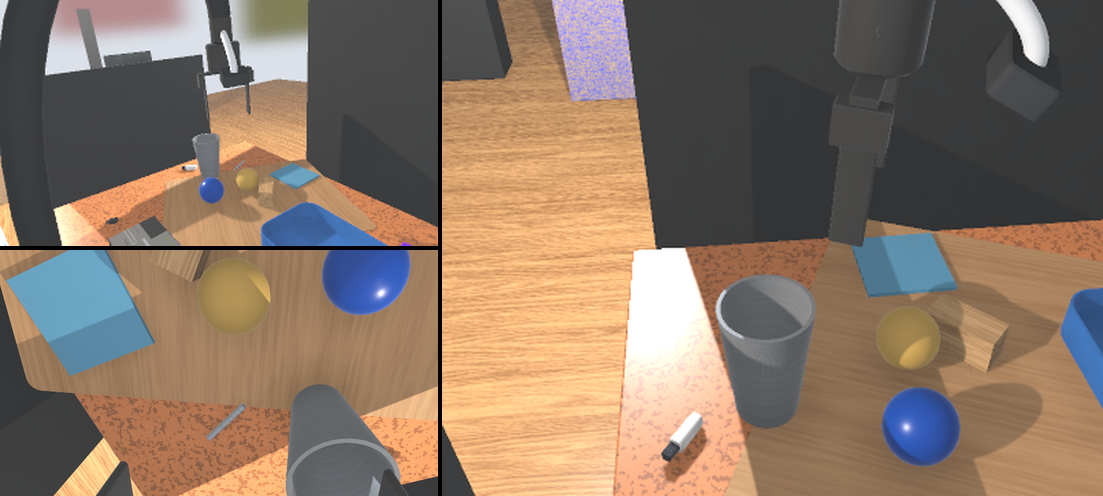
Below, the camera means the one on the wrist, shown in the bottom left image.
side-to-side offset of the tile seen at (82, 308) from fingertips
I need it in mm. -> left: 145
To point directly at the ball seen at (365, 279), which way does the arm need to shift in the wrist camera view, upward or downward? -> up
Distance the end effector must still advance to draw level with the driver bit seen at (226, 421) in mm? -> 170
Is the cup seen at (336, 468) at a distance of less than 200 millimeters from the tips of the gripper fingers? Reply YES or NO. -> YES
